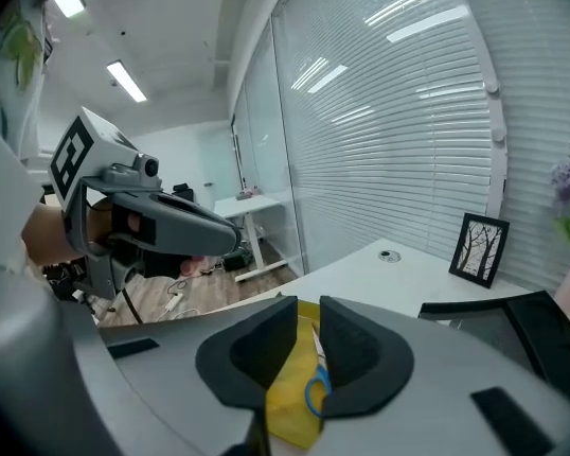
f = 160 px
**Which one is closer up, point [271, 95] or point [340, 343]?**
point [340, 343]

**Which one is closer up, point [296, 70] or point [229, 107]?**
point [296, 70]

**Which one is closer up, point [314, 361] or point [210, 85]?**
point [314, 361]

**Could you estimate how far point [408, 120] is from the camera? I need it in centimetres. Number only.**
32.7

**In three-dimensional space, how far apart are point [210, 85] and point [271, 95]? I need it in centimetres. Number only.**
350.6

